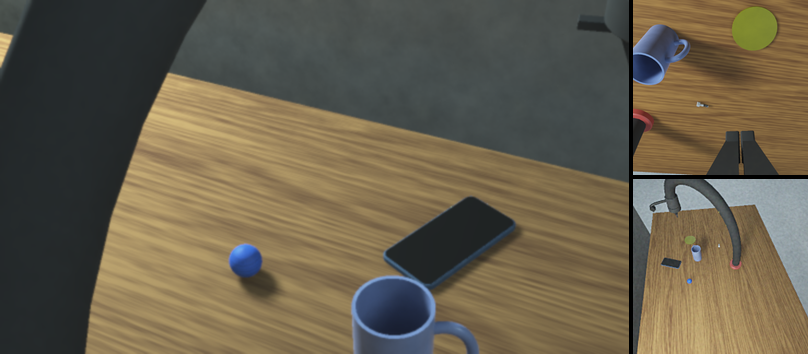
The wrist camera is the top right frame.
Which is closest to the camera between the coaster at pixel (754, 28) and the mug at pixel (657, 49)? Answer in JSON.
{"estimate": "mug"}
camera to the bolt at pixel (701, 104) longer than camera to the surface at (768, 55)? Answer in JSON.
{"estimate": true}
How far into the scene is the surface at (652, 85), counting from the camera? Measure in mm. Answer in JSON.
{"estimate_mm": 482}
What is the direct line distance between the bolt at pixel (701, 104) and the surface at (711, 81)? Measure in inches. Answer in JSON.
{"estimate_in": 3.2}
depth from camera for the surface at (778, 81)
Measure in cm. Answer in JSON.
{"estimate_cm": 45.2}
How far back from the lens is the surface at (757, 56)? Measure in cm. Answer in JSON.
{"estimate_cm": 40.8}
